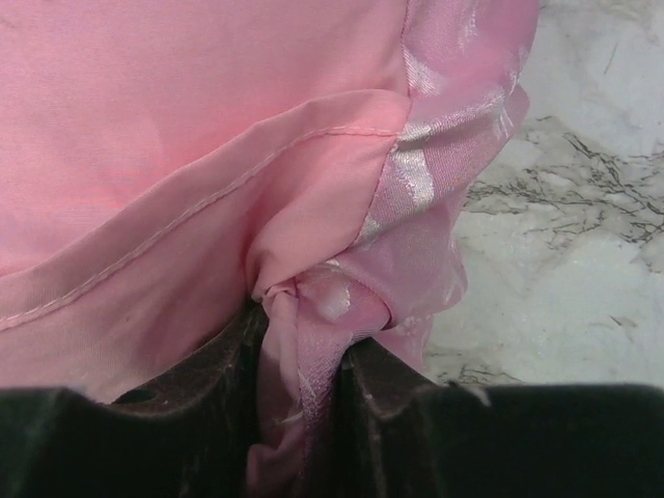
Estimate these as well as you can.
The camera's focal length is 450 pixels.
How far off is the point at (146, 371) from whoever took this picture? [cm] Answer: 18.5 centimetres.
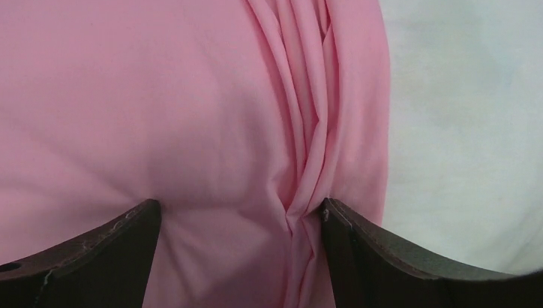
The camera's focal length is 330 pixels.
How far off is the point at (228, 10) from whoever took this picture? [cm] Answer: 13.9 centimetres.
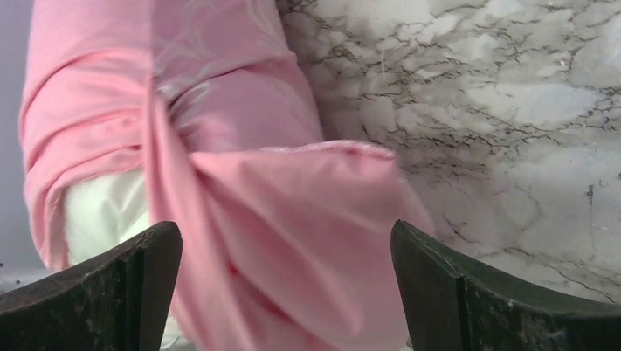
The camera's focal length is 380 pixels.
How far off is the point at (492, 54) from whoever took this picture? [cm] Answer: 24.9 centimetres.
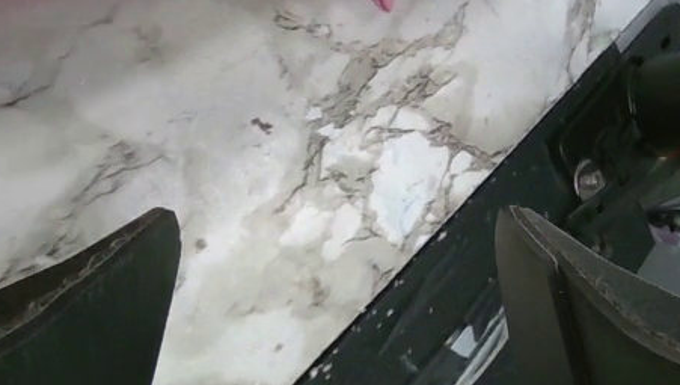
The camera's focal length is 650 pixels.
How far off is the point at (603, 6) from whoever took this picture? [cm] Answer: 41.9 centimetres.
